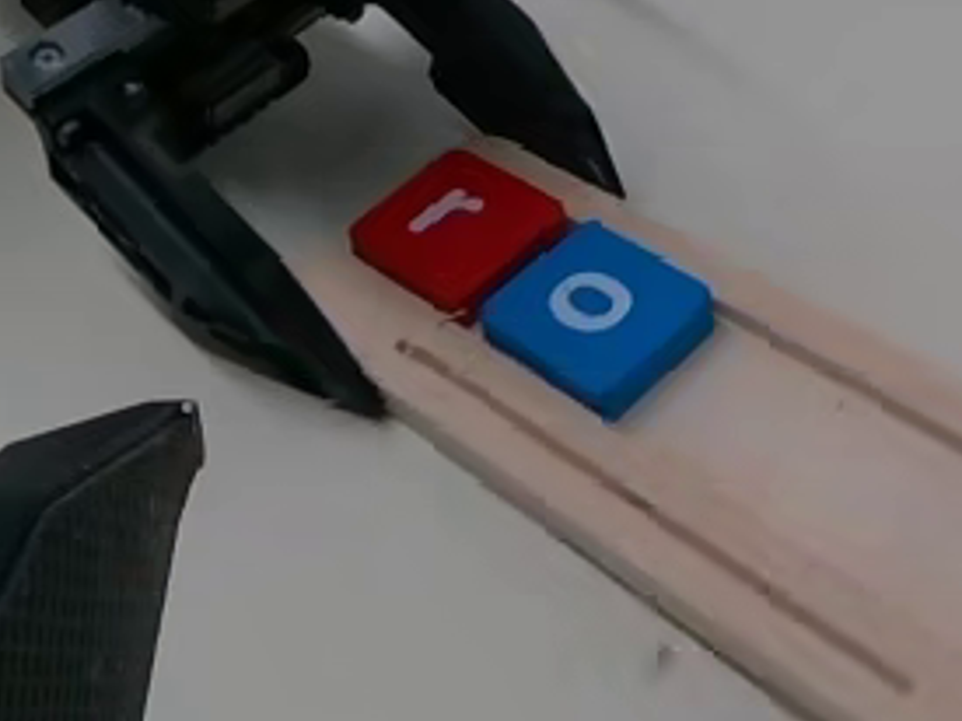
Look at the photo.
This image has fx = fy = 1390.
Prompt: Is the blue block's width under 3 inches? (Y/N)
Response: Y

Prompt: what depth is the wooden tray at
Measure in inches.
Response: roughly 9 inches

